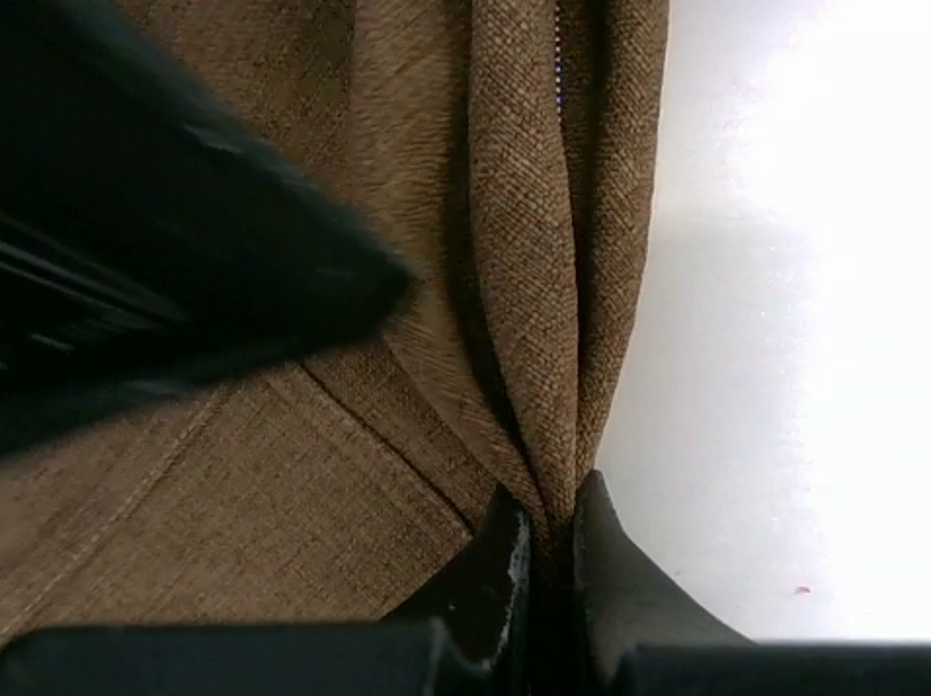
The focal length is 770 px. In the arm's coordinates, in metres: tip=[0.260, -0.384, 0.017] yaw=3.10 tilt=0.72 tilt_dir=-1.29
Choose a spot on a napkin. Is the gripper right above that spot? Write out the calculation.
Napkin: at (512, 213)
Spot straight below the gripper: (558, 481)
Gap right in the picture ≈ 0.001 m
Gap up in the picture ≈ 0.052 m
Picture right, in the arm's axes = (cos(yaw), sin(yaw)) = (cos(3.10), sin(3.10)) = (-0.999, 0.042)
Picture up, in the arm's axes = (-sin(yaw), cos(yaw)) = (-0.042, -0.999)
Move = gap right × picture right + gap up × picture up = 0.001 × (-0.999, 0.042) + 0.052 × (-0.042, -0.999) = (-0.003, -0.052) m
New position = tip + move = (0.260, -0.384) + (-0.003, -0.052) = (0.257, -0.436) m
Distance to move = √((-0.003)² + (-0.052)²) = 0.052 m
Lined up (within 0.02 m)? 0.052 ≥ 0.02, so no
